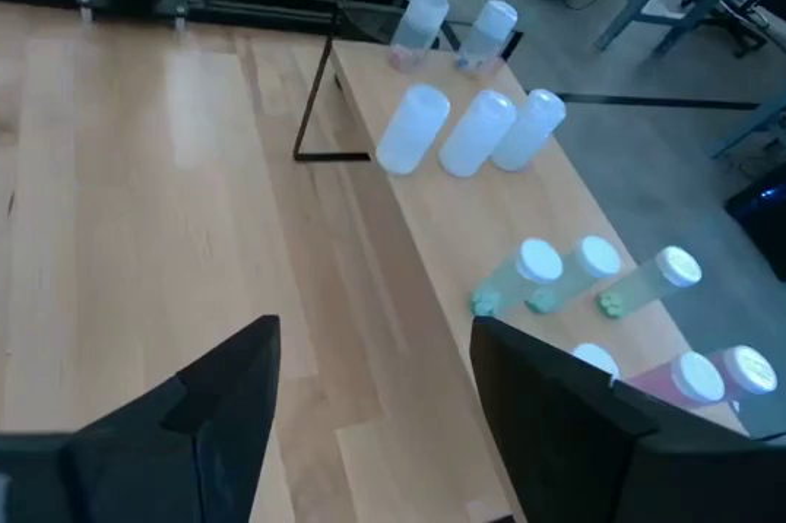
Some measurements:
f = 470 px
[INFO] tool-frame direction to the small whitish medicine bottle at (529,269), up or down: down
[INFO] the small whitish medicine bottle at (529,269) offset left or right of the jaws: 0.099 m to the right
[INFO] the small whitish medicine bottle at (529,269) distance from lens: 0.259 m
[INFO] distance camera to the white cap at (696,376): 0.249 m
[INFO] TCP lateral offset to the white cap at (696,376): 0.184 m to the right
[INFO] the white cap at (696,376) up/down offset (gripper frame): 0.092 m down
